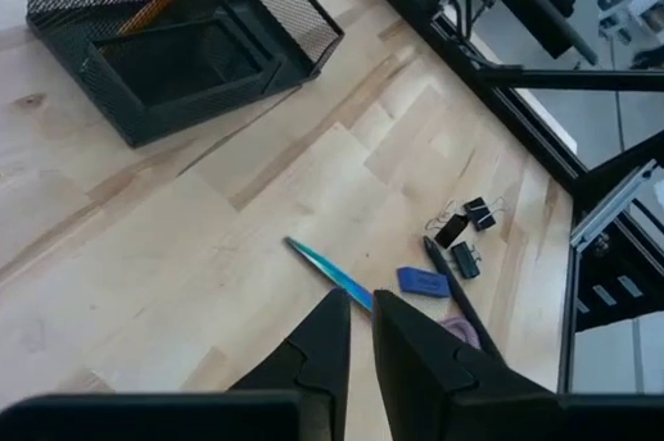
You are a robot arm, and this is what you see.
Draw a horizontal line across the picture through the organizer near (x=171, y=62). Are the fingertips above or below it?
below
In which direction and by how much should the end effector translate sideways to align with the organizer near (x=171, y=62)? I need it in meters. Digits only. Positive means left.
0.119
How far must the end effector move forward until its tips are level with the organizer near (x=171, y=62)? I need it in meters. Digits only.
0.220
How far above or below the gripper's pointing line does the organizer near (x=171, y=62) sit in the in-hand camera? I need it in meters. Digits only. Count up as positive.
0.070
